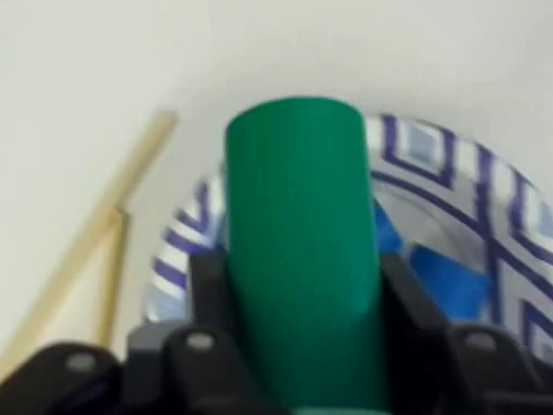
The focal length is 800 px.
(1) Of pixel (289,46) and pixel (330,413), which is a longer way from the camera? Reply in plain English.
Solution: Pixel (289,46) is farther.
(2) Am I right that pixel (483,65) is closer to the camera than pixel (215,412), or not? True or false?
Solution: false
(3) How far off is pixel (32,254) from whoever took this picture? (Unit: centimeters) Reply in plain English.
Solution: The camera is 30.8 centimetres from pixel (32,254).
